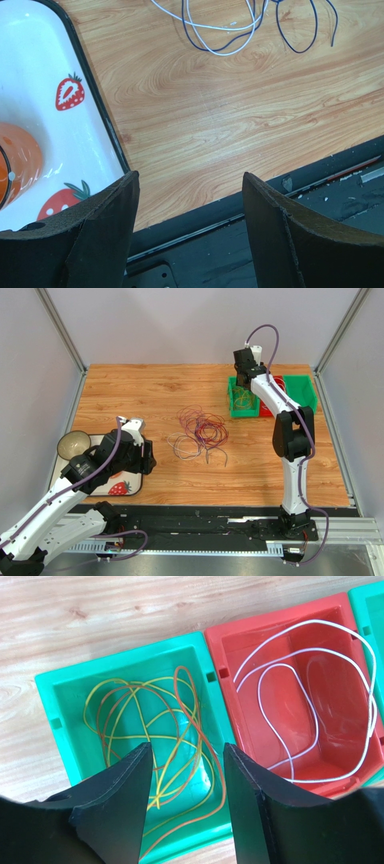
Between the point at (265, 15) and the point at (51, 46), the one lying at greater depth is the point at (265, 15).
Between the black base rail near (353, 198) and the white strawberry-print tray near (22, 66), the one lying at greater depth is the black base rail.
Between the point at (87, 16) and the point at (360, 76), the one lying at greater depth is the point at (360, 76).
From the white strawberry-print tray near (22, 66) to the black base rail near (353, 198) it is 47 cm.
